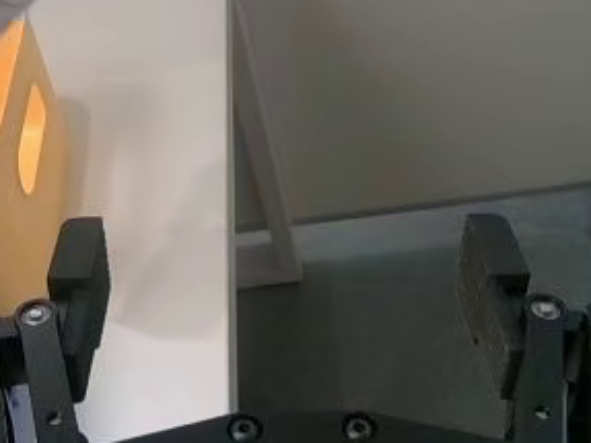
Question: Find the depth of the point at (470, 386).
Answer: Roughly 4.0 ft.

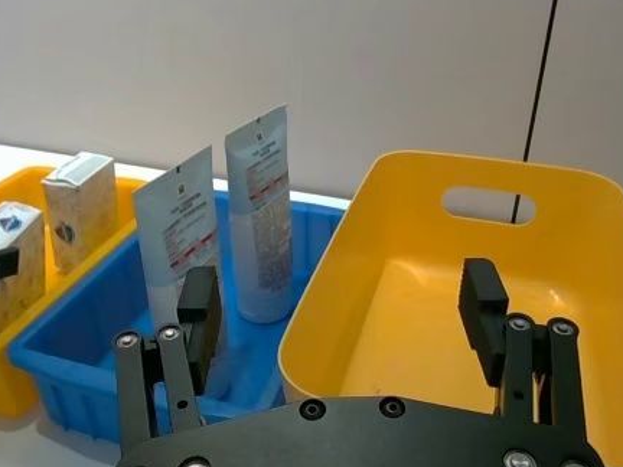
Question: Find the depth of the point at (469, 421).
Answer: Roughly 0.4 ft.

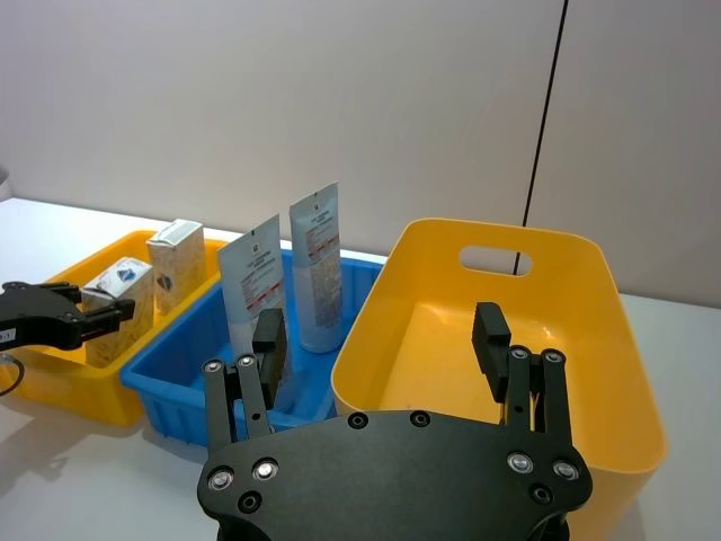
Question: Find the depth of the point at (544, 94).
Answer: Roughly 1.7 ft.

